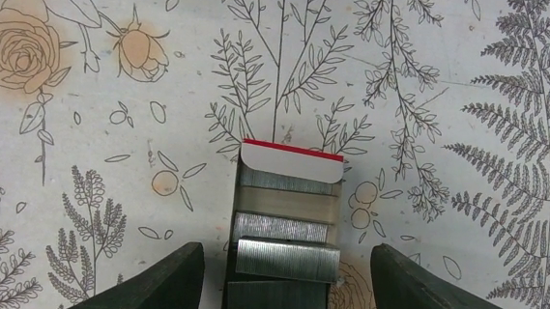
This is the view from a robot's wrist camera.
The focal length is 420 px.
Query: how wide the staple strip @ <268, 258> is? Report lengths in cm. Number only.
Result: 1.2
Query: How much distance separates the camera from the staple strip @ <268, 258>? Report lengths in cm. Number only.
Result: 14.8
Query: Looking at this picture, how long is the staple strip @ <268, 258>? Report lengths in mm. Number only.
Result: 36
